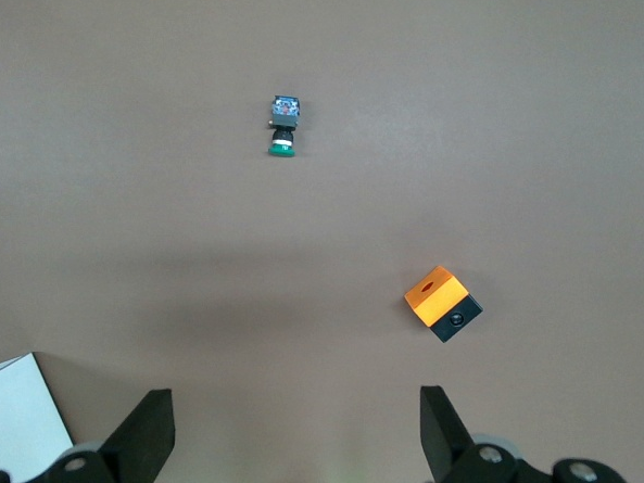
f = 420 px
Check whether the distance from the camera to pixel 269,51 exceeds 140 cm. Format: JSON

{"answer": false}

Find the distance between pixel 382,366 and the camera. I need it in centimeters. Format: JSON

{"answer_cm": 65.9}

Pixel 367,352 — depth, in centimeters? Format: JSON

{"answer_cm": 65.6}

